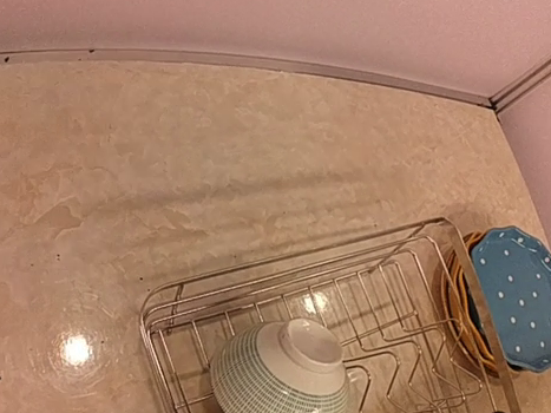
How much depth separates the yellow plate @ [457, 296] from the surface at [509, 17]?
[A] 0.21 m
[B] 0.11 m
[C] 0.03 m
[D] 0.06 m
B
The surface at [228, 163] further away than the surface at [276, 340]?
[A] No
[B] Yes
B
Is the surface at [77, 233] in front of the surface at [216, 181], as seen from the camera?
[A] Yes
[B] No
A
What is the depth value of the surface at [18, 6]?
[A] 0.57 m
[B] 0.35 m
B
What's the length of the vector from the surface at [216, 181] to the surface at [18, 6]?
[A] 0.30 m
[B] 0.18 m
[C] 0.50 m
A
Is distance camera to the surface at [253, 221] smaller than 0.3 m?
[A] No
[B] Yes
A
